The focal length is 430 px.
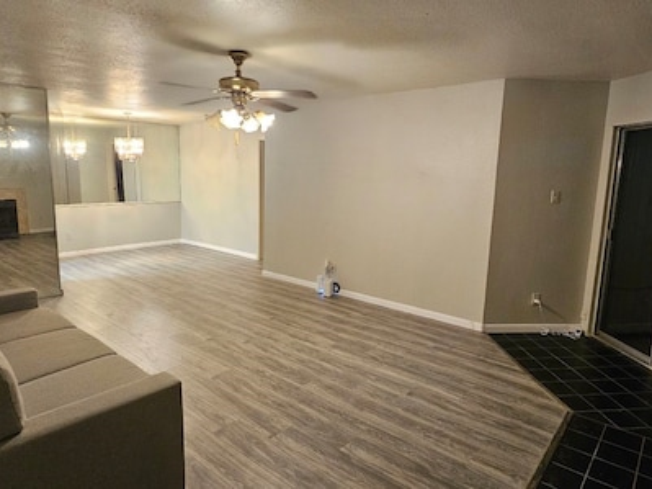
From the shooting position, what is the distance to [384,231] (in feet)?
16.2

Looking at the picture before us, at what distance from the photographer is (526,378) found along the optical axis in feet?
10.6

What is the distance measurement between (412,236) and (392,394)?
207cm

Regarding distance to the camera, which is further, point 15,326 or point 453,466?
point 15,326

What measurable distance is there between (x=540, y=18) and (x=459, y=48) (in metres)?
0.66

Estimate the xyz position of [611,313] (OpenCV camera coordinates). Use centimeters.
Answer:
(270, 64, 392)

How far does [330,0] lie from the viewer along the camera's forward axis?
225 centimetres

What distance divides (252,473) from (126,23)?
271cm

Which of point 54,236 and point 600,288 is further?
point 54,236

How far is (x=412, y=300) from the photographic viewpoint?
186 inches

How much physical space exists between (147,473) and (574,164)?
13.3 feet

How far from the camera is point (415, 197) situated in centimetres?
459

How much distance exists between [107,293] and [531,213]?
490 centimetres

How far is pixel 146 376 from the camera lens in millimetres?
2137

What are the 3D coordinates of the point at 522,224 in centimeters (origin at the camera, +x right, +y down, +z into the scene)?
(188, -19, 402)

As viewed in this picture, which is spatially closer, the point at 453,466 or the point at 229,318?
the point at 453,466

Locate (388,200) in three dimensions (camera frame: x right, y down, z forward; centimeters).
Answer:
(72, -50, 485)

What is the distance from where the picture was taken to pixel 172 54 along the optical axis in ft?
11.2

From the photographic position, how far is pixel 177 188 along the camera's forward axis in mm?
8974

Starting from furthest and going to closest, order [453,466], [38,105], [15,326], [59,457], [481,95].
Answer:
[38,105] > [481,95] > [15,326] > [453,466] > [59,457]

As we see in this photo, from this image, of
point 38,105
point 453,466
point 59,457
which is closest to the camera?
point 59,457

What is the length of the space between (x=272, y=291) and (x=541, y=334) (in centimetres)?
315

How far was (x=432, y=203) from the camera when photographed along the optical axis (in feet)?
14.6
